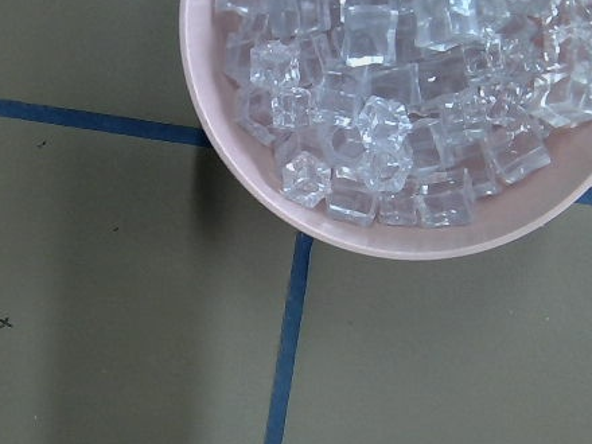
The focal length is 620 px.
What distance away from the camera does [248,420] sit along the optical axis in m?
0.368

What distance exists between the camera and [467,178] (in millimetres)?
313

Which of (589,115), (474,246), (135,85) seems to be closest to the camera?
(474,246)

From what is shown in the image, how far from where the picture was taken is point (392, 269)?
36.9cm

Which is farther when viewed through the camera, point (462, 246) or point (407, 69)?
point (407, 69)

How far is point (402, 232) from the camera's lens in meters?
0.304

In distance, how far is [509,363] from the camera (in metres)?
0.373

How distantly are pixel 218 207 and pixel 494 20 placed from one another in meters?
0.178

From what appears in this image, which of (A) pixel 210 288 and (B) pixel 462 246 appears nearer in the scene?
(B) pixel 462 246

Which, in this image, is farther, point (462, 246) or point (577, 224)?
point (577, 224)

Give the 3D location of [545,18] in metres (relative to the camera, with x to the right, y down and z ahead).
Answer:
(0.120, -0.098, 0.306)

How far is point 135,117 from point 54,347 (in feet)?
0.477

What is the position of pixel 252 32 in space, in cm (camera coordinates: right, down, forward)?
(-2.2, -9.4, 30.9)

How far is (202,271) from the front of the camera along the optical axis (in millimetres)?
366

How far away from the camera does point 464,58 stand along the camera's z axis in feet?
1.004

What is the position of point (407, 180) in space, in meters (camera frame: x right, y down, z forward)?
(0.055, -0.020, 0.312)

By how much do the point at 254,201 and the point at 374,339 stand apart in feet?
0.357

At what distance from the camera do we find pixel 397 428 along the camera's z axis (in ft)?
1.219

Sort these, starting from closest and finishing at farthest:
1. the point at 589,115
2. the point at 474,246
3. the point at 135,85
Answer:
the point at 474,246 → the point at 589,115 → the point at 135,85

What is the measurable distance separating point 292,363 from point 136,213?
0.423 ft

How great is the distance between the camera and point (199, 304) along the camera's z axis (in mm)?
366

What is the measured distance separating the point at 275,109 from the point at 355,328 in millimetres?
141

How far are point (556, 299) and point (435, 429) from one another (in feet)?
0.346
